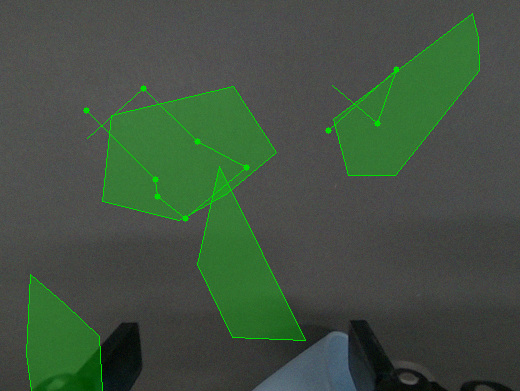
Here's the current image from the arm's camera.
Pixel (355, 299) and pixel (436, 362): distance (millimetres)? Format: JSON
{"result_mm": 64}
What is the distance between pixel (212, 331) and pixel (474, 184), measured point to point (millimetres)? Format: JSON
{"result_mm": 193}
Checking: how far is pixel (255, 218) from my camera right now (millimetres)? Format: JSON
{"result_mm": 236}
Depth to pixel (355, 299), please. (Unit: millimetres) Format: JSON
{"result_mm": 228}
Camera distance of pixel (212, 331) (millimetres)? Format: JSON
{"result_mm": 251}
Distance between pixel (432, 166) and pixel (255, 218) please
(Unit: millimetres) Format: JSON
{"result_mm": 112}
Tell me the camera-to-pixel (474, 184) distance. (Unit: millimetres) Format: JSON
{"result_mm": 206}
